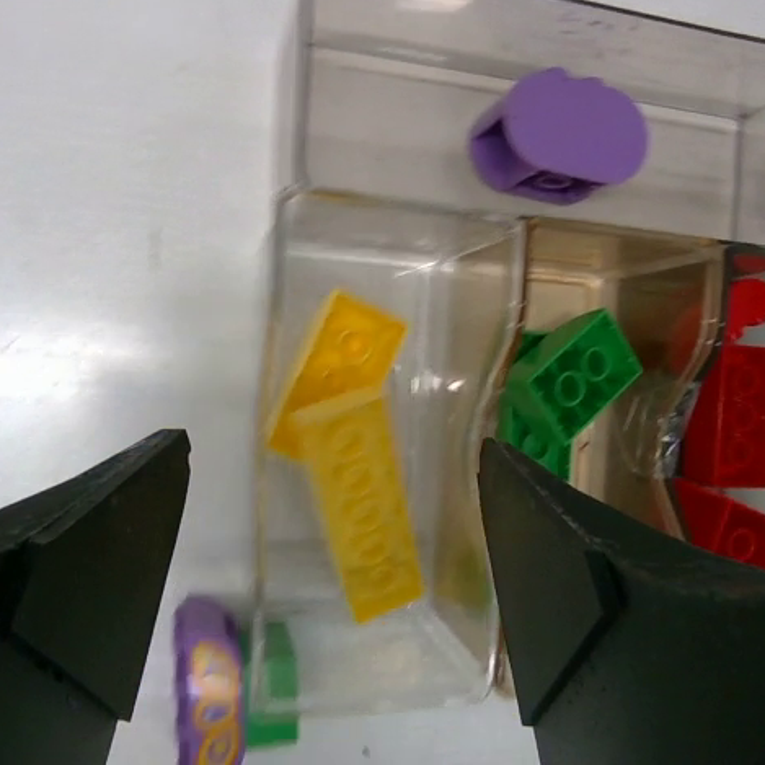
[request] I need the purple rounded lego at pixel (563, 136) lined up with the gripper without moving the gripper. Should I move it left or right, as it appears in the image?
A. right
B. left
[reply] B. left
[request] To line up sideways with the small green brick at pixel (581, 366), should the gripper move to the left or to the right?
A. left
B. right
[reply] B. right
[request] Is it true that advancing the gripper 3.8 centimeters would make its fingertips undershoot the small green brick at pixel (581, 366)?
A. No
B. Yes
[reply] B. Yes
